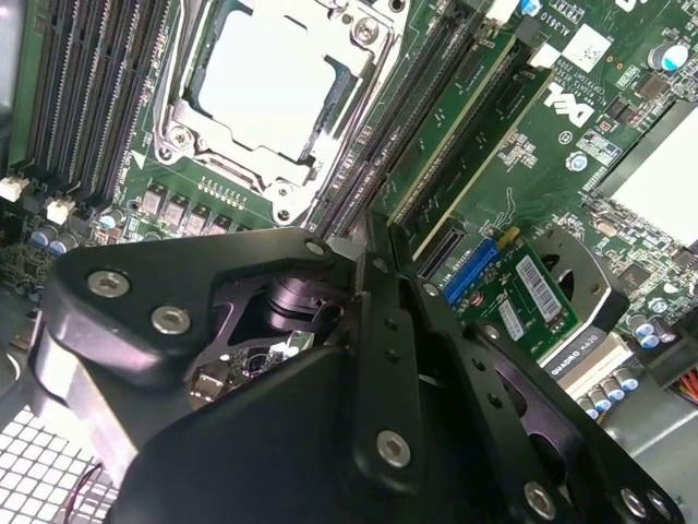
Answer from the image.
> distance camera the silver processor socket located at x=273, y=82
Approximately 6 inches
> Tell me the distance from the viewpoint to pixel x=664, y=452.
Approximately 8 inches
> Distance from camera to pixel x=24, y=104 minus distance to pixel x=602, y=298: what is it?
Approximately 2 inches
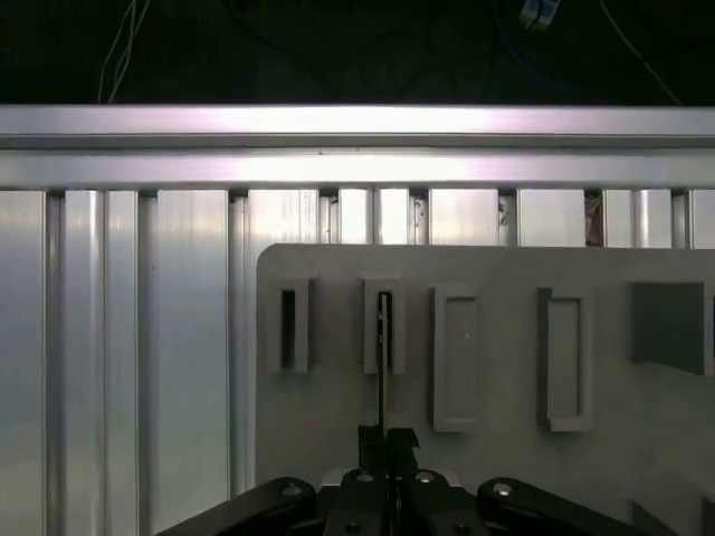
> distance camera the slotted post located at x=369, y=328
Approximately 7 inches
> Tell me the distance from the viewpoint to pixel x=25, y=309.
Approximately 7 inches
